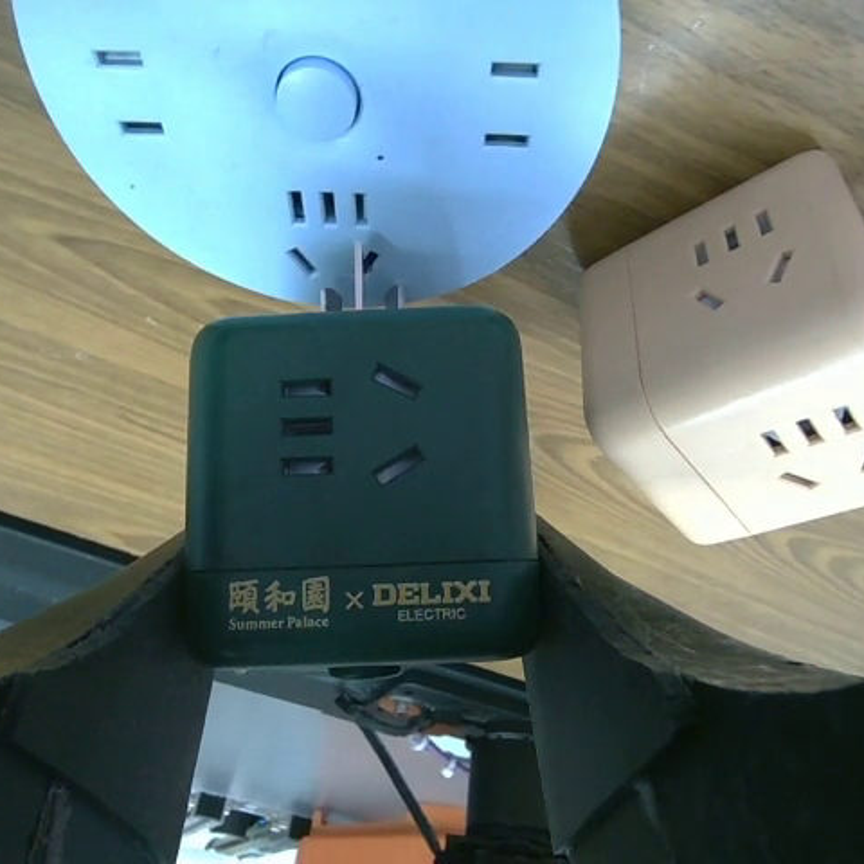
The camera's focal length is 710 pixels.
- For a vector drawn from the dark green cube adapter @ 362,521 to the beige cube adapter @ 762,391 in image coordinates, does its horizontal component point left or right?
- right
- If someone who confuses left with right were asked to point at the object on the left here, which would they point at, the dark green cube adapter @ 362,521 or the beige cube adapter @ 762,391?
- the beige cube adapter
